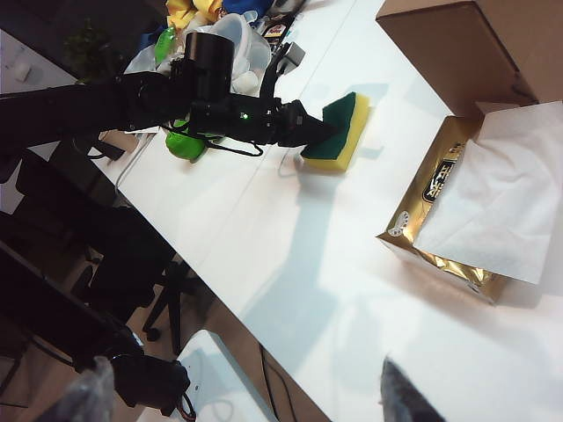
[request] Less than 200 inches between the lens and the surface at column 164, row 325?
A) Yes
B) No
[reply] A) Yes
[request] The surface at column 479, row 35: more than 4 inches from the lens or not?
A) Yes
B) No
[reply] A) Yes
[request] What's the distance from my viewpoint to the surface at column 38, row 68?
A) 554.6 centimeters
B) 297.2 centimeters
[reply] B) 297.2 centimeters
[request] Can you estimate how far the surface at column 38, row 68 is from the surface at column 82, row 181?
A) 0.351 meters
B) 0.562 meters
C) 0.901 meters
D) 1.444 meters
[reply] C) 0.901 meters
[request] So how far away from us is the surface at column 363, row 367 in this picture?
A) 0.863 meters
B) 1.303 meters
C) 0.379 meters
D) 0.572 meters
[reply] C) 0.379 meters
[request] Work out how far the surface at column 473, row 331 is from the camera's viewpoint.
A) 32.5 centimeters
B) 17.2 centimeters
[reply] A) 32.5 centimeters
